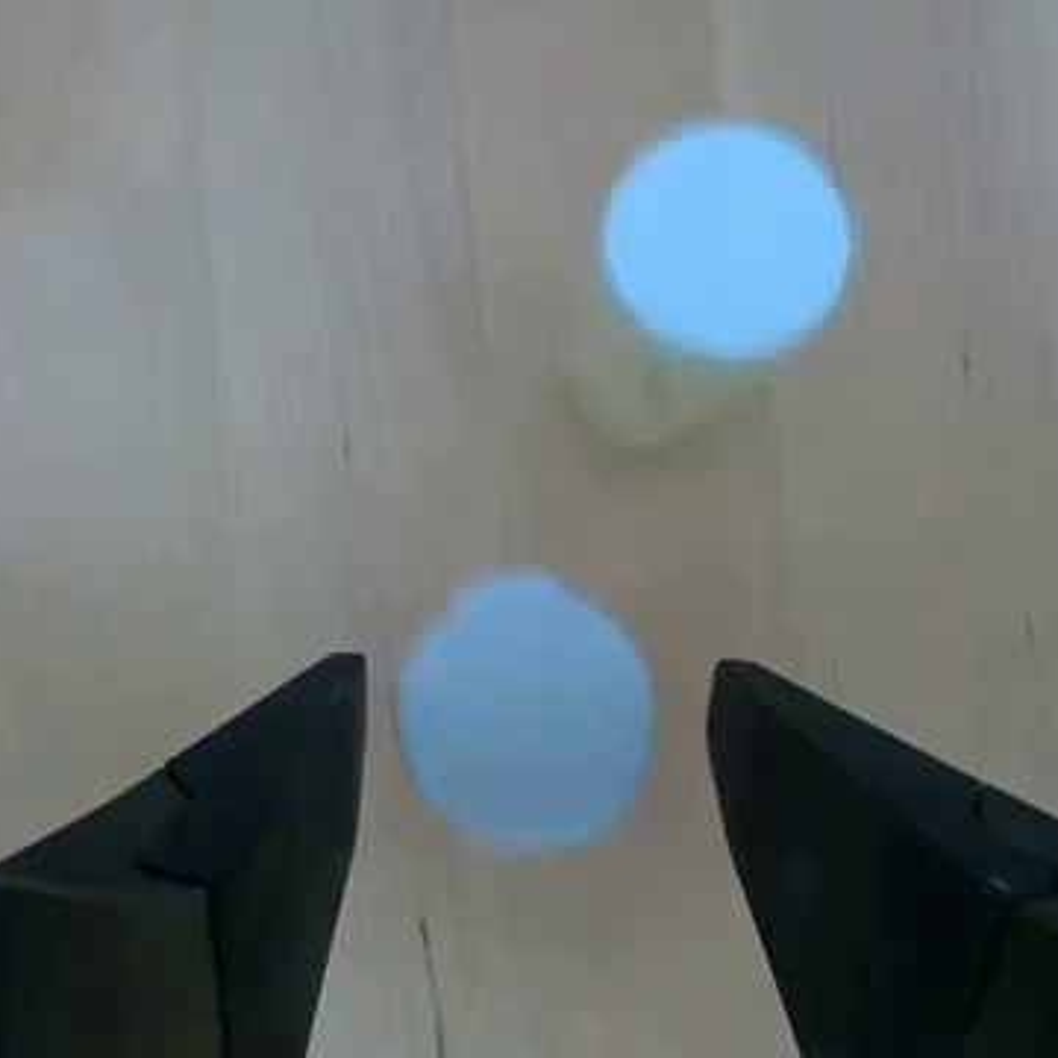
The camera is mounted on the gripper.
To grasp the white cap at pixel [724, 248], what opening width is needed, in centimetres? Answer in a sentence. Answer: In reality, the white cap at pixel [724, 248] is 2.5 cm wide.
